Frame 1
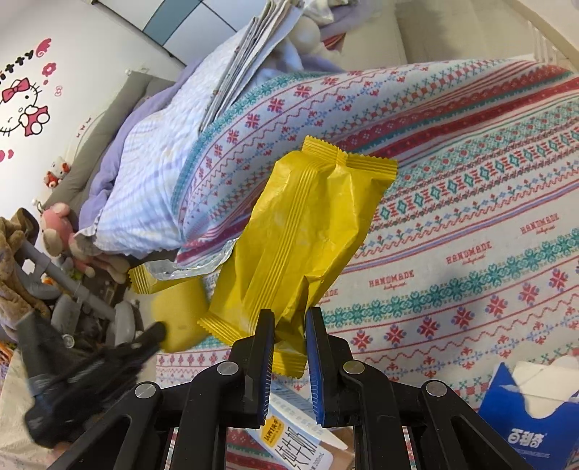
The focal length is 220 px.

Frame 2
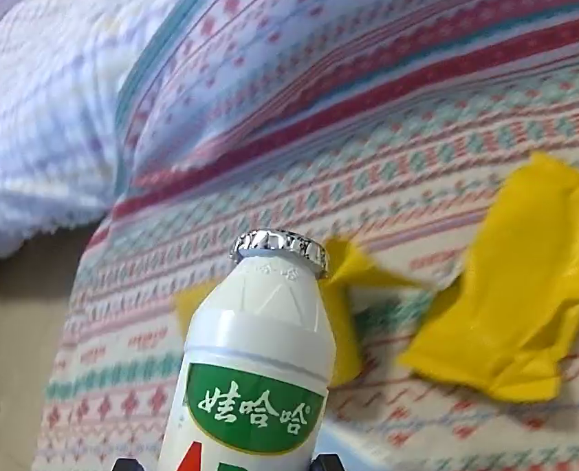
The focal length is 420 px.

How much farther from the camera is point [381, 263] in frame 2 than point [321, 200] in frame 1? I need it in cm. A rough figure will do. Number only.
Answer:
11
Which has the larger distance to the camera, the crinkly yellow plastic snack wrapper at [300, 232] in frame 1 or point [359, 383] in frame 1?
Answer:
crinkly yellow plastic snack wrapper at [300, 232] in frame 1
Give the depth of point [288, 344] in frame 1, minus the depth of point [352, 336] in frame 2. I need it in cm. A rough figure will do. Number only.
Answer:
-8
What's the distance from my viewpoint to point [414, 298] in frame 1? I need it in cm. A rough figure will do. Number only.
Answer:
17
